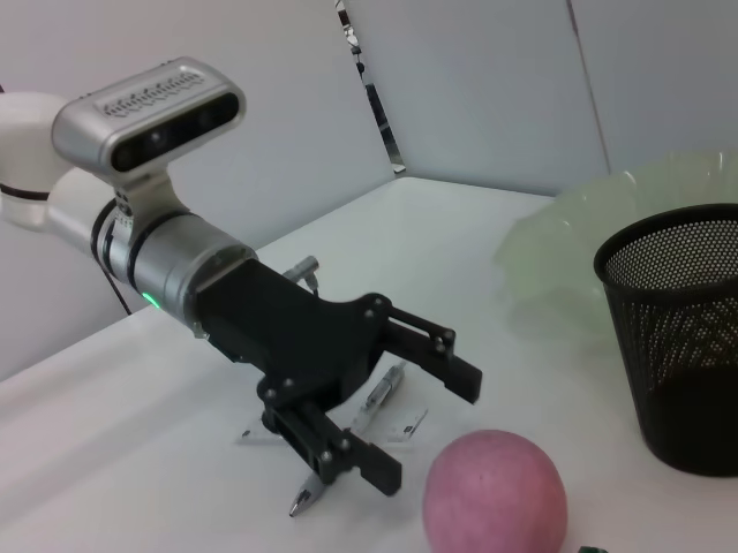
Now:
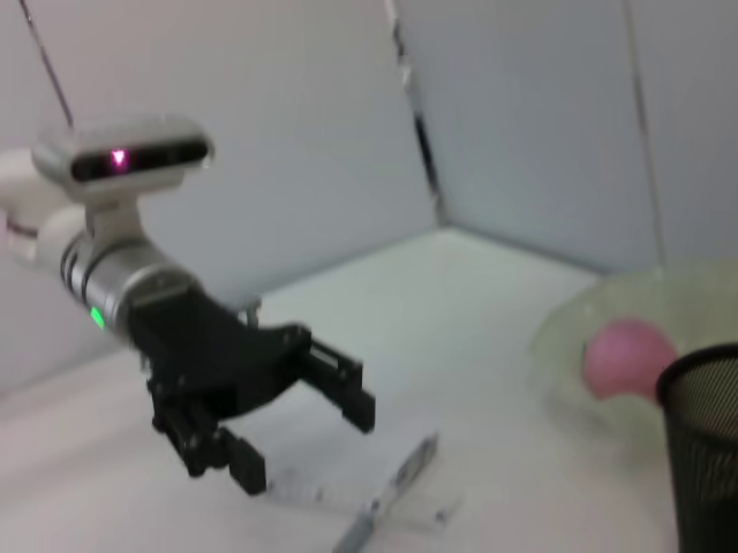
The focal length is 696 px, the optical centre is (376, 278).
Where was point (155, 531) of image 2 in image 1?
[133, 485]
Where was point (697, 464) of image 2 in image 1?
[638, 325]
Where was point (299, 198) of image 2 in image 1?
[251, 161]
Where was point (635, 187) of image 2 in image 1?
[576, 101]
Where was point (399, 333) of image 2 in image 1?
[362, 277]
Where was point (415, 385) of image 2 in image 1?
hidden
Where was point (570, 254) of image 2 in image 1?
[523, 182]
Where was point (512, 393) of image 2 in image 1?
[473, 312]
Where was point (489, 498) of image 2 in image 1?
[456, 406]
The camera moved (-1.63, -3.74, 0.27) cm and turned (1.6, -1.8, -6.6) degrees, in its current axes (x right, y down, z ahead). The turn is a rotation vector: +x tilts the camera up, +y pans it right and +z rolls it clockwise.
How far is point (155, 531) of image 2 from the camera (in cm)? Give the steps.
Same point in image 1: (133, 485)
Lens distortion: small
With the camera's turn undone = (133, 485) rotated by (-1.6, 1.8, 6.6) degrees = (132, 476)
Shift in y = 476 − 531 = -55 px
Pixels from centre = 476 − 278 = 198 px
Depth = (focal length × move down − pixels from centre × move ahead) / shift = (696 × (-3.74) − 198 × 0.27) / (-55) = (-2603.04 − 53.46) / (-55) = -2656.5 / (-55) = 48.3 cm
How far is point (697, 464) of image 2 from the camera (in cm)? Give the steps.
Same point in image 1: (638, 325)
Lens distortion: small
With the camera's turn undone = (638, 325) rotated by (-1.6, 1.8, 6.6) degrees = (656, 377)
Shift in y = 377 − 464 = -87 px
Pixels from centre = 377 − 278 = 99 px
Depth = (focal length × move down − pixels from centre × move ahead) / shift = (696 × (-3.74) − 99 × 0.27) / (-87) = (-2603.04 − 26.73) / (-87) = -2629.77 / (-87) = 30.2 cm
